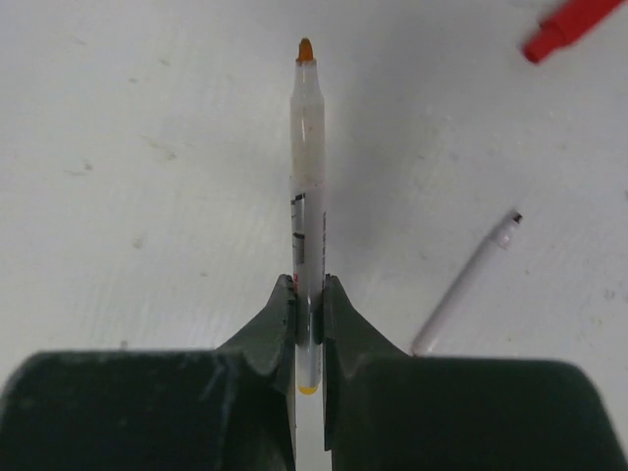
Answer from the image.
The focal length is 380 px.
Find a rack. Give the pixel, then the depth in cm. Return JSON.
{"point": null, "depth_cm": null}
